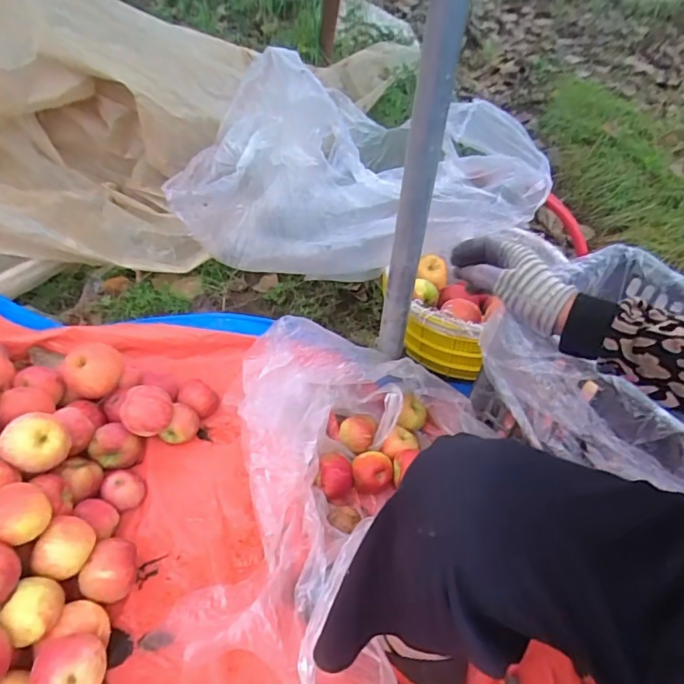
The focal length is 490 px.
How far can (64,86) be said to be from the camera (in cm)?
92.3

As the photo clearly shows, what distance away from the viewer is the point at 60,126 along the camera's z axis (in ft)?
3.394

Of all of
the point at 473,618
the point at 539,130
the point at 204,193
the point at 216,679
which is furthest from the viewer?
the point at 539,130

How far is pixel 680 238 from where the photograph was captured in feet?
4.205

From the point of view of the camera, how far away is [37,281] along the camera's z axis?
43.26 inches

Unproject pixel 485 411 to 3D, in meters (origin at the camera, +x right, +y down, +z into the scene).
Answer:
(0.245, 0.118, 0.837)

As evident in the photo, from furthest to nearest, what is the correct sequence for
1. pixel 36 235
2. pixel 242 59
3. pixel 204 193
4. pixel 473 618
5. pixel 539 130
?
pixel 539 130, pixel 242 59, pixel 36 235, pixel 204 193, pixel 473 618

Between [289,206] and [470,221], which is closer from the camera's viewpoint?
[470,221]

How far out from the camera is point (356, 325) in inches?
44.51

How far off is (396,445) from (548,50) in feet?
6.816

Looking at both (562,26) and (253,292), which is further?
(562,26)

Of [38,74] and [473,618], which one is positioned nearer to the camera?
[473,618]

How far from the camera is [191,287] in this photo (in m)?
1.075

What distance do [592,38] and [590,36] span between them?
0.076 feet

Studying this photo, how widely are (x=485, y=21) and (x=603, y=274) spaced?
66.79 inches

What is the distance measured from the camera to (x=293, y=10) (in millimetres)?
1414

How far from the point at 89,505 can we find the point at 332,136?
0.713 metres

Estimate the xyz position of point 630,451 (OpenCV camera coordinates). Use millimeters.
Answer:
(351, 133, 598)

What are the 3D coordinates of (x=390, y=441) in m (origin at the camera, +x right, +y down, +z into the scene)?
(0.082, 0.170, 0.836)

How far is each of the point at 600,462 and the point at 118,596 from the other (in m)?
0.644

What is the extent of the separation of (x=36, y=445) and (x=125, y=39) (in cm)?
75.8

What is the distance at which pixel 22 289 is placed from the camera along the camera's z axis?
3.629 feet

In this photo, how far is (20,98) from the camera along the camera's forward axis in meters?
0.999
